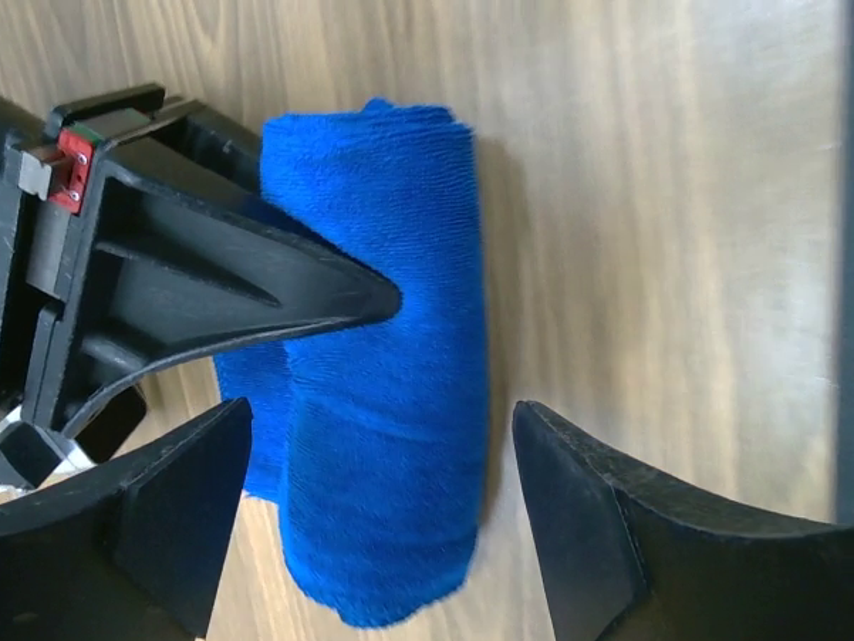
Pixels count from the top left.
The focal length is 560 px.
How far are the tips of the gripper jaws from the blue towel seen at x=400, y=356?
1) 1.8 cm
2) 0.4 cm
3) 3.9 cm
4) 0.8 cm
1) 1.8 cm

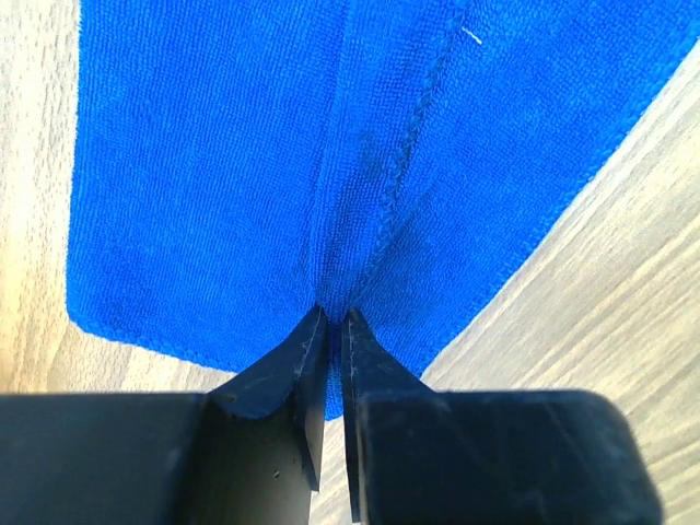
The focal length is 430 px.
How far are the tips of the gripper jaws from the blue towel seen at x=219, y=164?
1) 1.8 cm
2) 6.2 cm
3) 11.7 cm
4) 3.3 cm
2) 6.2 cm

